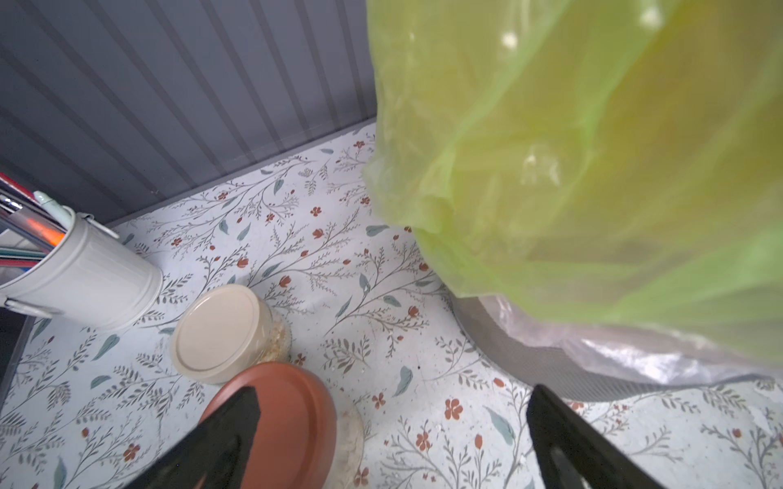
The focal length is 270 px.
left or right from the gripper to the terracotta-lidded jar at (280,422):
left
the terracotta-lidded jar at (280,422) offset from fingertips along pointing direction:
3.6 cm
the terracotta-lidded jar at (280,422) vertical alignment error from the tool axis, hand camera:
7.0 cm down
